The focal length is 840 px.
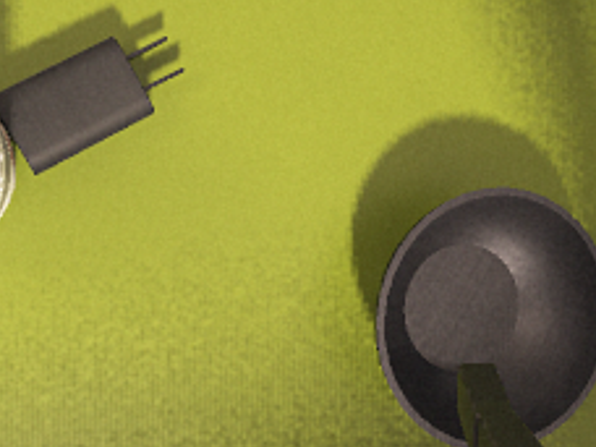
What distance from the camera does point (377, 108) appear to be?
342 millimetres

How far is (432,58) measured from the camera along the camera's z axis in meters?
0.347

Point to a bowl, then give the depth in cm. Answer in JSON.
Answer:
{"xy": [495, 307], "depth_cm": 35.7}

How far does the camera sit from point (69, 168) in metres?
0.309

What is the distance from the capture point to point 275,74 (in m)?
0.329

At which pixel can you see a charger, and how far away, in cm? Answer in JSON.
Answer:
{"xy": [77, 103], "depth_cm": 28.9}

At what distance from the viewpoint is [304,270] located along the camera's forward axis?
0.337 meters
